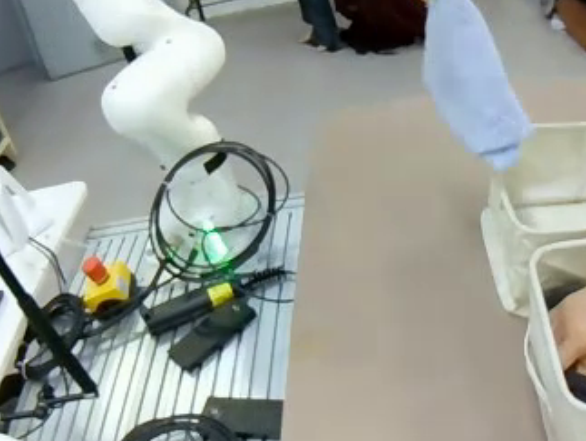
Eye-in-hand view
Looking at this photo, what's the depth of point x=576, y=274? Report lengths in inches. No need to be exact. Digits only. 26
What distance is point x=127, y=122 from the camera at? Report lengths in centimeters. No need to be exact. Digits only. 101
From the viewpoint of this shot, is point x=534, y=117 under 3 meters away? Yep.
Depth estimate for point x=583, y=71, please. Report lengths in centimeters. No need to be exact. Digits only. 298
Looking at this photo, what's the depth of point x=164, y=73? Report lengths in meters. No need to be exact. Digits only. 1.01
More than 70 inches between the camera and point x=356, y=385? Nope.
